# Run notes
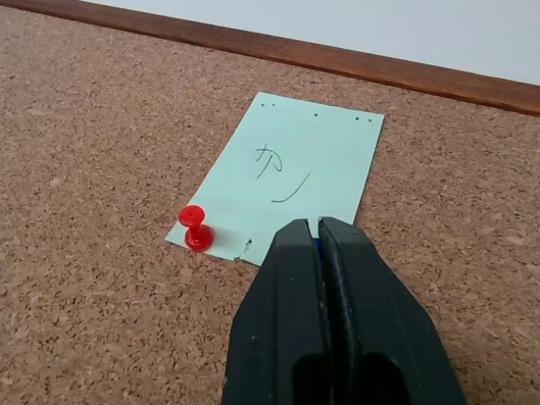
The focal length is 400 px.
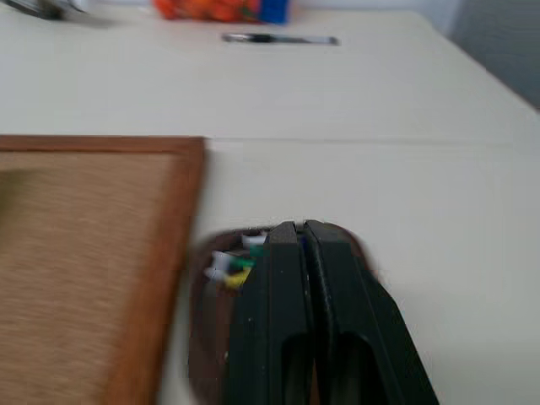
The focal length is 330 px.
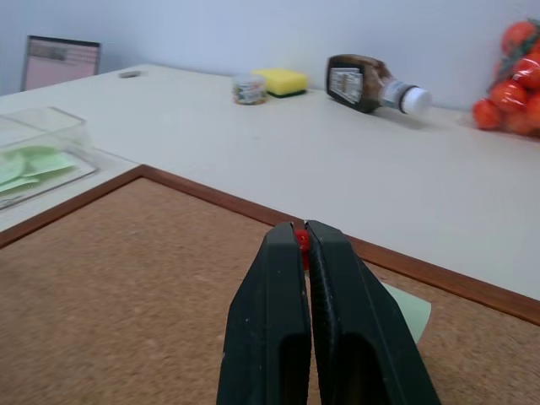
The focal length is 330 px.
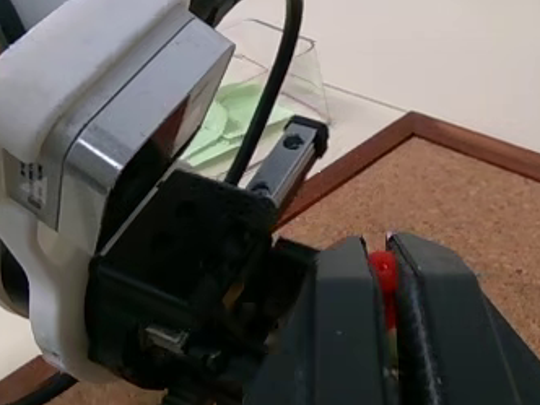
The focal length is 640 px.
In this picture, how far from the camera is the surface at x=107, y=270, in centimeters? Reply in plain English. Around 14.9 centimetres.
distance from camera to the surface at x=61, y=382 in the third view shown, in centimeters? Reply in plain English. Its depth is about 15.2 centimetres.
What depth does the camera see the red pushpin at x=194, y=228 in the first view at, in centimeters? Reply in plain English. It's 11.1 centimetres away.
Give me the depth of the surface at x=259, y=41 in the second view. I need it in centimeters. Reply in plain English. The camera is 44.9 centimetres from the surface at x=259, y=41 in the second view.
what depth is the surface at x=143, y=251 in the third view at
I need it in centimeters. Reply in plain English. Around 22.9 centimetres.
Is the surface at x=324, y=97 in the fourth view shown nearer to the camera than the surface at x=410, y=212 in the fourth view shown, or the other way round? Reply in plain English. The surface at x=410, y=212 in the fourth view shown is nearer.
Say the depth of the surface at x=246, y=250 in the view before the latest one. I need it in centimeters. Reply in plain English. Roughly 23.0 centimetres from the viewpoint.
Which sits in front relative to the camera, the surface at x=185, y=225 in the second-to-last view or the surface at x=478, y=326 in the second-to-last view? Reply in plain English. That would be the surface at x=478, y=326 in the second-to-last view.
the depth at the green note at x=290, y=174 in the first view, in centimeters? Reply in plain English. 13.3 centimetres or so.
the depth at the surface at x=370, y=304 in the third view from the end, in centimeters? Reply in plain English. Maybe 6.2 centimetres.
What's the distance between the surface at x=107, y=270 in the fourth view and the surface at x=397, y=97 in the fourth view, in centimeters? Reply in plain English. 30.8 centimetres or so.
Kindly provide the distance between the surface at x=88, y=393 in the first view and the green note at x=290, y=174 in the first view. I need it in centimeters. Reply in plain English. Just about 8.3 centimetres.
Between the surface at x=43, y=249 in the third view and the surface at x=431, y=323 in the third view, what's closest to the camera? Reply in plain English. That would be the surface at x=431, y=323 in the third view.
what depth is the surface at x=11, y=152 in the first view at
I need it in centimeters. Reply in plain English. 14.6 centimetres, roughly.
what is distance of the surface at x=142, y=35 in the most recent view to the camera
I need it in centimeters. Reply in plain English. Close to 11.5 centimetres.
